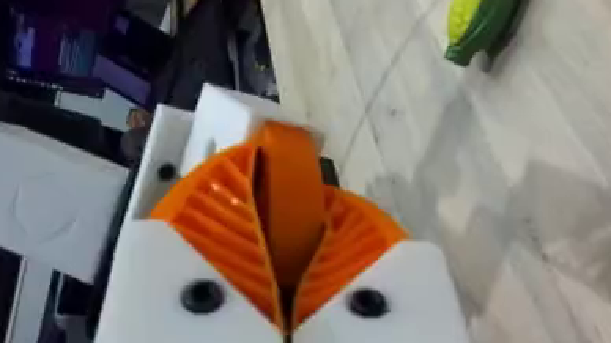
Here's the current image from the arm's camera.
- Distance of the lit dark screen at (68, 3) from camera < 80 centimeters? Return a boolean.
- False
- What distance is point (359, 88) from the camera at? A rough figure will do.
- Point (359, 88) has a depth from the camera of 49 centimeters.
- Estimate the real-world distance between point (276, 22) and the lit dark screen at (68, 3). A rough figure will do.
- The straight-line distance between point (276, 22) and the lit dark screen at (68, 3) is 136 centimeters.
